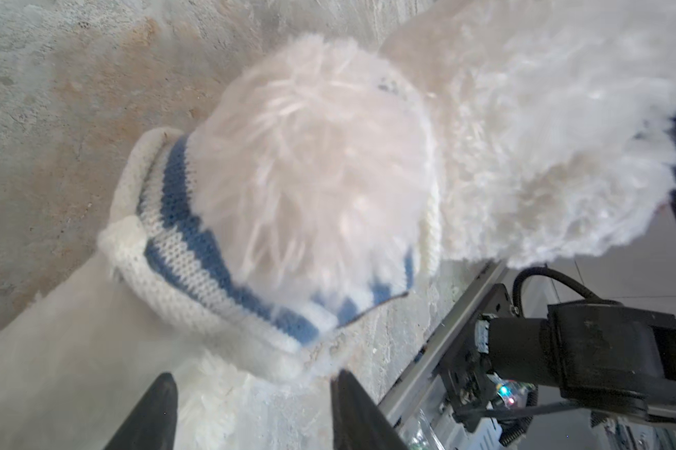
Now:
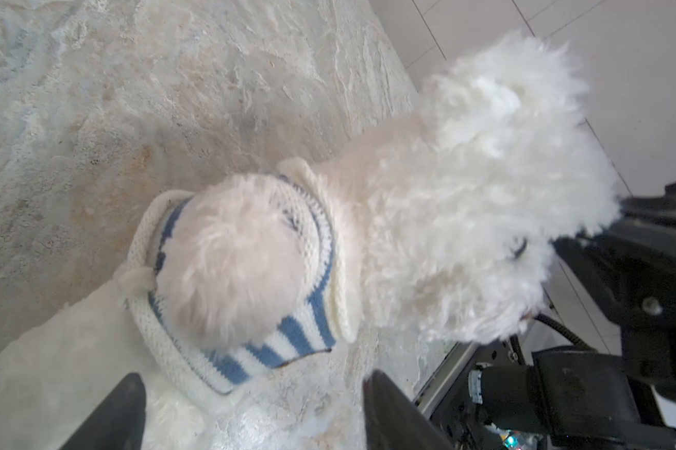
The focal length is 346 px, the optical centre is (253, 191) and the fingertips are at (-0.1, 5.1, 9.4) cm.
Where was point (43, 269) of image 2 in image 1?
[12, 149]
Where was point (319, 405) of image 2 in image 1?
[334, 344]
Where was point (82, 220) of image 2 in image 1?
[66, 96]
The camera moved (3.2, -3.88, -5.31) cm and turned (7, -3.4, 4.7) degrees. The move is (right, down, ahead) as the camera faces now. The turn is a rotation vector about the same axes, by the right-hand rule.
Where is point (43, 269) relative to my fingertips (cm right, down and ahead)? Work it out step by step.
In image 1: (12, 149)
Lens distortion: small, but non-square pixels can throw off triangulation
Estimated depth: about 23.9 cm
Right of the camera: about -14.5 cm
Down from the camera: about 5.0 cm
From the fingertips = (right, down, depth) - fingertips = (-14.5, 5.0, 23.9) - (-0.1, 5.1, 9.4) = (-14.4, -0.1, 14.5) cm
Would the fingertips close on that exact spot? no
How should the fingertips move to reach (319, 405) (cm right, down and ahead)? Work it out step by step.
In image 1: (334, 344)
Lens distortion: small
With the camera's turn undone = (334, 344) rotated by (-7, 3.4, -4.7) degrees = (377, 392)
Disparity in x = 377 - 319 = 58 px
Pixels from centre = 377 - 253 = 124 px
Depth = (focal length * move right - pixels from centre * move ahead) / disparity = (346 * 3.2 - 124 * (-5.31)) / 58 = (1107.2 - (-658.44)) / 58 = 1765.64 / 58 = 30.4 cm
Right of the camera: about 5.9 cm
Down from the camera: about 17.6 cm
From the fingertips = (right, down, depth) - fingertips = (5.9, 17.6, 30.4) - (-0.1, 5.1, 9.4) = (6.0, 12.5, 21.0) cm
Would the fingertips close on that exact spot? no
